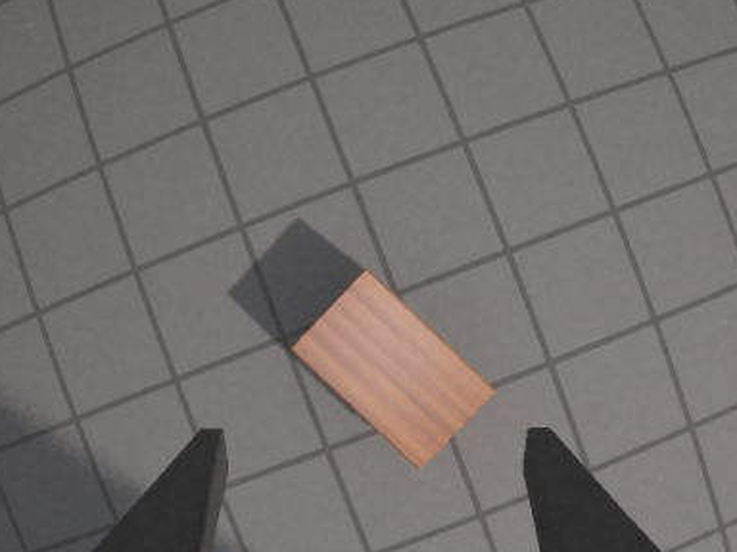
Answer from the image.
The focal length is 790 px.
The camera is separated from the block at (392, 368) by 35.1 centimeters.
In the real scene, point (461, 29) and the block at (392, 368) are separated by 17.9 centimeters, point to point.
Measured in 3D, the distance from point (557, 368) to point (572, 160) is 10.6 centimeters.
Point (461, 29) sits 39.5 centimeters from the camera.
From point (478, 54) to point (285, 110) it is 10.3 centimeters.
Point (551, 405) has a depth from the camera of 38.3 centimeters.
The camera's distance to point (557, 368) comes out to 38.4 centimeters.
